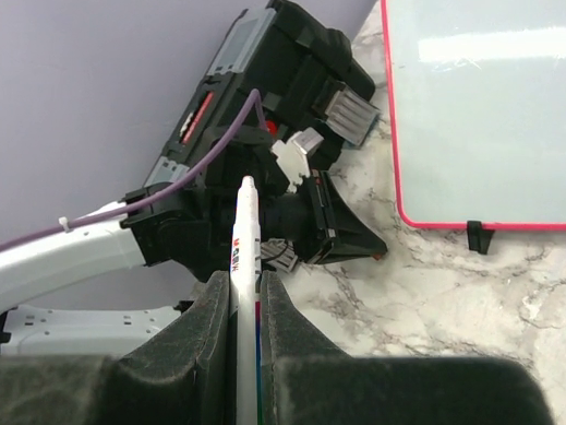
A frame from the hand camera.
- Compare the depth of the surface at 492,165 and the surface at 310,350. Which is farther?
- The surface at 492,165.
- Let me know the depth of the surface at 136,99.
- Around 0.71 meters.
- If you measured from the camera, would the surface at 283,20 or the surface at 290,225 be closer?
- The surface at 290,225.
